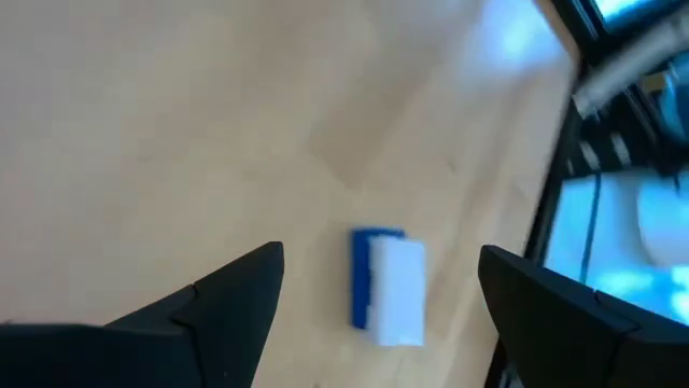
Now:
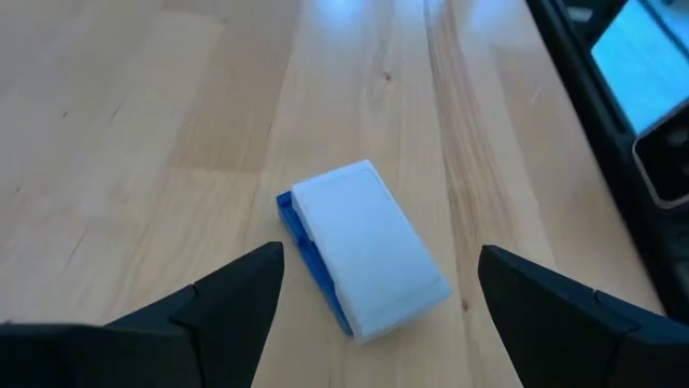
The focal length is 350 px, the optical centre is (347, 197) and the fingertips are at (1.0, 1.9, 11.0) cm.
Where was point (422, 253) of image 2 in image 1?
[421, 319]
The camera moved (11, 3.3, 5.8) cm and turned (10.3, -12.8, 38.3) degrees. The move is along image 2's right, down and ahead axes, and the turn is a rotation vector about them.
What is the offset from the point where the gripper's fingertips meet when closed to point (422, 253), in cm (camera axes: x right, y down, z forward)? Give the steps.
In image 1: (421, 319)
Lens distortion: small
With the camera's turn undone = (421, 319) rotated by (-10.3, 12.8, -38.3) degrees = (607, 291)
Parallax in x = 607 - 422 = 185 px
Pixels from centre = 607 - 347 = 260 px
Depth = (focal length * move right - pixels from centre * move ahead) / parallax = (350 * 11 - 260 * 5.8) / 185 = (3850 - 1508) / 185 = 2342 / 185 = 12.7 cm
Right of the camera = (x - centre x) * depth / focal length = (422 - 347) * 12.7 / 350 = 2.7 cm
Down from the camera = (y - centre y) * depth / focal length = (253 - 197) * 12.7 / 350 = 2.0 cm
Offset = (right, down, depth) - fingertips = (2.7, 2.0, 12.7) - (1.0, 1.9, 11.0) = (1.7, 0.1, 1.7) cm
If I closed now, would that point be between the fingertips? no
